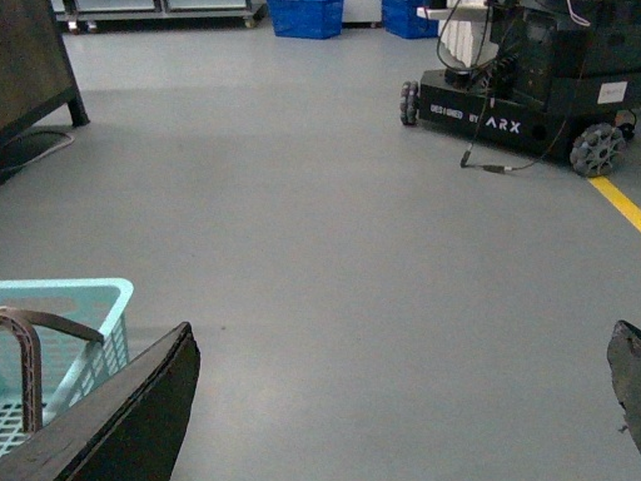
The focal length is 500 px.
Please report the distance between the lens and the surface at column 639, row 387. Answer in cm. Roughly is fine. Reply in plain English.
The distance between the lens and the surface at column 639, row 387 is 9cm.
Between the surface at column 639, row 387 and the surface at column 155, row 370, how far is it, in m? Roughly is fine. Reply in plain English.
distance from the surface at column 155, row 370 to the surface at column 639, row 387 is roughly 0.08m
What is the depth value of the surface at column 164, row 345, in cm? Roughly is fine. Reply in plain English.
From the viewpoint of this photo, the surface at column 164, row 345 is 9cm away.
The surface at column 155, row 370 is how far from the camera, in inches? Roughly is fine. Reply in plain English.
The distance between the lens and the surface at column 155, row 370 is 3in.
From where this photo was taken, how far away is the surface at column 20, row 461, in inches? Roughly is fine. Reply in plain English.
Along the camera's viewing axis, the surface at column 20, row 461 is 3in out.
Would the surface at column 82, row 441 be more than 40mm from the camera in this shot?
Yes
